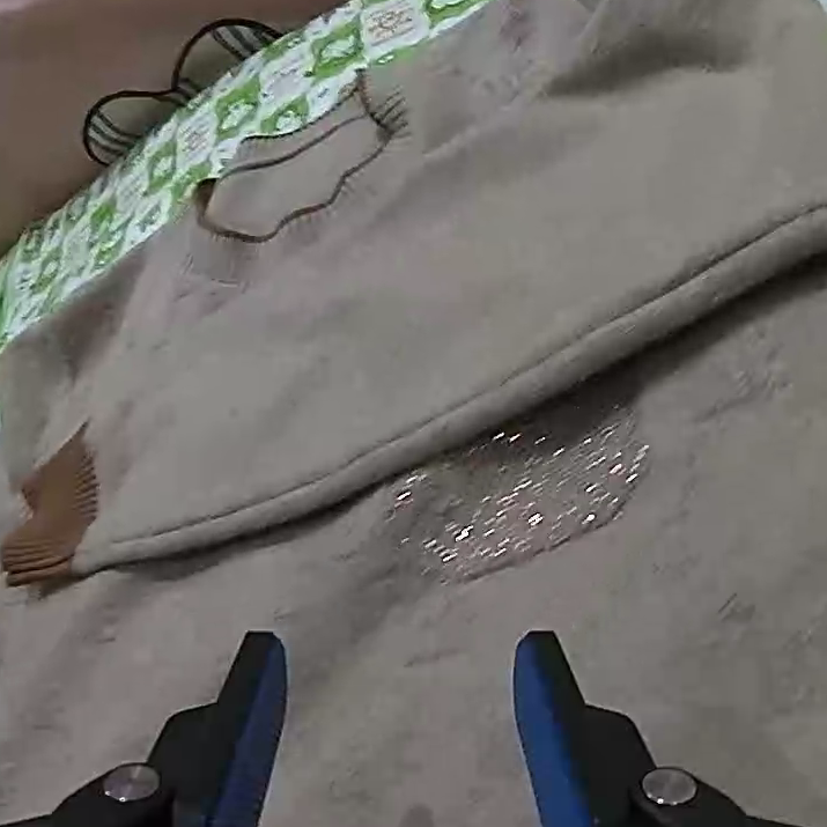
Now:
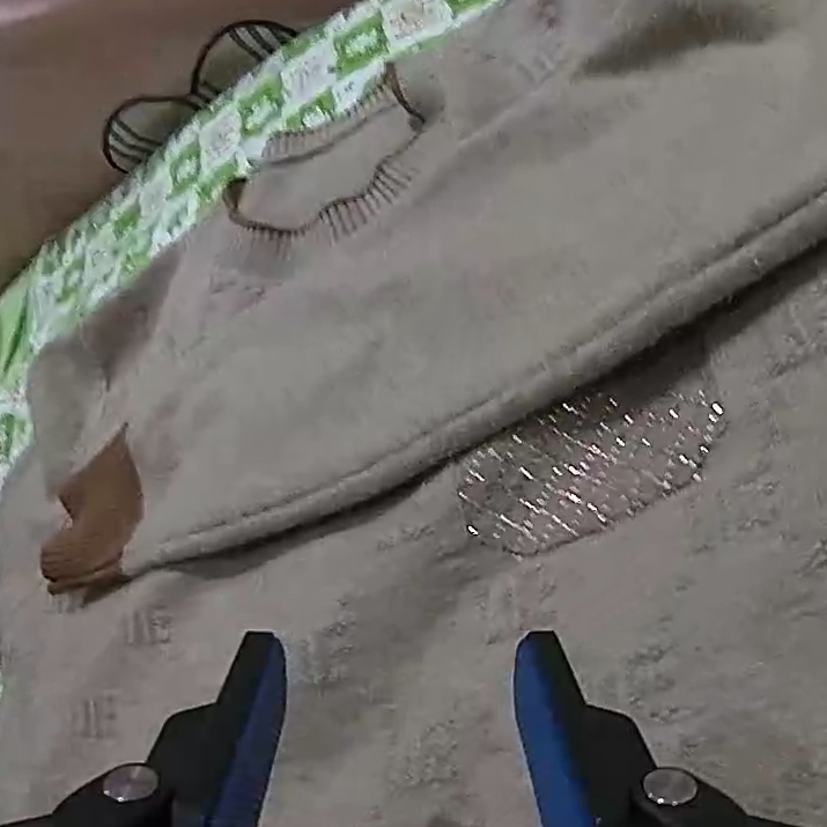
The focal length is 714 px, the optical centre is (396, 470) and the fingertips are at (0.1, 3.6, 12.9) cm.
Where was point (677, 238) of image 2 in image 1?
[626, 270]
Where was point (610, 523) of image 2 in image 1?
[530, 556]
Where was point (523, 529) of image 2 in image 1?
[447, 556]
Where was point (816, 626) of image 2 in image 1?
[722, 677]
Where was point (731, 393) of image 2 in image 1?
[659, 433]
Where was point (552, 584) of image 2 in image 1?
[472, 612]
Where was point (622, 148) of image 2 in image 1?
[581, 173]
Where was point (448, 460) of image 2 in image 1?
[381, 482]
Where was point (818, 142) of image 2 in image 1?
[770, 179]
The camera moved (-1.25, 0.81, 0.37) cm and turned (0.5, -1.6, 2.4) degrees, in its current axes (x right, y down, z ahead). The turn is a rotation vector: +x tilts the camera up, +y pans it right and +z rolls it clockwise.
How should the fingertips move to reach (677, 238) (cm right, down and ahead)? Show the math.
Match in image 1: (626, 270)
Lens distortion: too large to triangulate
Depth by eye ≈ 18.2 cm
Right of the camera ≈ 7.9 cm
Down from the camera ≈ -6.5 cm
Offset = (right, down, depth) - fingertips = (7.9, -6.5, 18.2) - (0.1, 3.6, 12.9) = (7.8, -10.1, 5.3) cm
Between the fingers? no
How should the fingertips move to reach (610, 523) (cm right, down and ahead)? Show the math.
Match in image 1: (530, 556)
Lens distortion: too large to triangulate
Depth by eye ≈ 16.9 cm
Right of the camera = (x - centre x) * depth / focal length = (610 - 396) * 16.9 / 714 = 5.1 cm
Down from the camera = (y - centre y) * depth / focal length = (523 - 470) * 16.9 / 714 = 1.3 cm
Offset = (right, down, depth) - fingertips = (5.1, 1.3, 16.9) - (0.1, 3.6, 12.9) = (5.0, -2.3, 4.0) cm
Between the fingers? no
